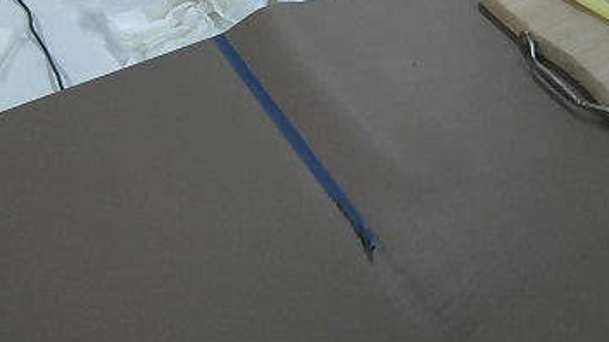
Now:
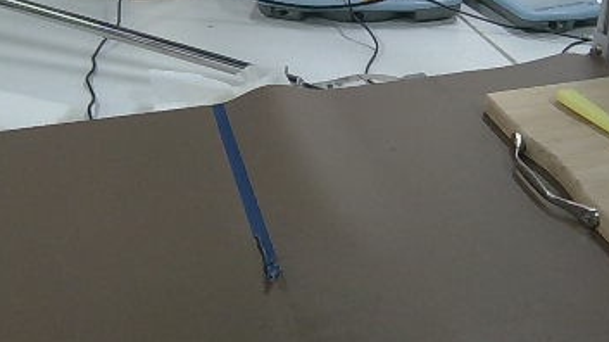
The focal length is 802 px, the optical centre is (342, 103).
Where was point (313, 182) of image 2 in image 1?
[355, 121]
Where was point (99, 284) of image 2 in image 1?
[210, 285]
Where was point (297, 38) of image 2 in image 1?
out of view
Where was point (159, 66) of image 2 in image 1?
out of view
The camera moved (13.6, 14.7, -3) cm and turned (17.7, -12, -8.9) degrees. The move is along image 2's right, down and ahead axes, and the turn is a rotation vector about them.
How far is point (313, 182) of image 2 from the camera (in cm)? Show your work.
Match in image 1: (355, 121)
Lens distortion: small
Without the rotation = (355, 121) rotated by (-17.7, 12, 8.9) degrees = (509, 399)
Disparity in y = 399 - 182 = 217 px
Pixels from centre = 399 - 103 = 296 px
Depth = (focal length × move down - pixels from centre × move ahead) / disparity = (802 × 14.7 - 296 × (-3)) / 217 = (11789.4 - (-888)) / 217 = 12677.4 / 217 = 58.4 cm
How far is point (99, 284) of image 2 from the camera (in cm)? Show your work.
Match in image 1: (210, 285)
Lens distortion: small
Without the rotation = (210, 285) rotated by (-17.7, 12, 8.9) degrees = (324, 556)
Disparity in y = 556 - 284 = 272 px
Pixels from centre = 556 - 103 = 453 px
Depth = (focal length × move down - pixels from centre × move ahead) / disparity = (802 × 14.7 - 453 × (-3)) / 272 = (11789.4 - (-1359)) / 272 = 13148.4 / 272 = 48.3 cm
